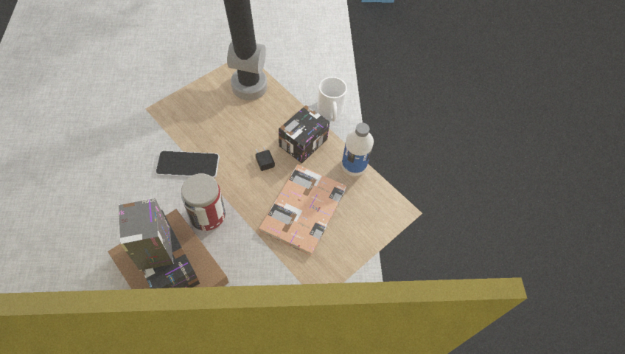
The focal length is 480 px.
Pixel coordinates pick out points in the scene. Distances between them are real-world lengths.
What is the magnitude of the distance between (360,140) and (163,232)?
1.512 ft

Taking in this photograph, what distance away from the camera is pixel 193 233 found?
1015 mm

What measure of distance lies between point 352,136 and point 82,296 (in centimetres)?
73.3

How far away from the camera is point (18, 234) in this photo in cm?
103.7

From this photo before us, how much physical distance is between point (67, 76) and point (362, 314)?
1.148 m

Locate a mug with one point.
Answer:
(330, 103)

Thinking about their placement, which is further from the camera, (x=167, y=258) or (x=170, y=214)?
(x=170, y=214)

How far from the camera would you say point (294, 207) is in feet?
3.560

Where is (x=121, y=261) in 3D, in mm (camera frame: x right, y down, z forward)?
(-391, 173, 974)

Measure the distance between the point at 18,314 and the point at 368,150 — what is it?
2.565 feet

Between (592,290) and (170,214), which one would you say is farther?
(592,290)

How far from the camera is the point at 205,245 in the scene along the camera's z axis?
1046 millimetres

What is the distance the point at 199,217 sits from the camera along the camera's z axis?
100.0 cm

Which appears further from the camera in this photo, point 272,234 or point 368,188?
point 368,188

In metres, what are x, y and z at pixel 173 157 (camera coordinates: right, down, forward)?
(-0.335, -0.047, 1.149)

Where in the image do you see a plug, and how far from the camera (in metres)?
(264, 159), 1.139 metres

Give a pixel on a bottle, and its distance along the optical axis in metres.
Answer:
(357,150), 1.068 metres

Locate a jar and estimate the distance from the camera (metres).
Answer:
[203, 201], 0.963 metres

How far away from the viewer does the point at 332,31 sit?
1.418 meters

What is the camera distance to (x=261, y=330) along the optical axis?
50.0cm

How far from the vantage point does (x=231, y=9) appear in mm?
1000
